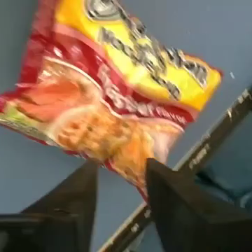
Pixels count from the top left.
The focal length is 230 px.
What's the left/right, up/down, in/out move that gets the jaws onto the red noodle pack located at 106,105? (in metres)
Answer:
0.007 metres left, then 0.024 metres up, then 0.025 metres forward
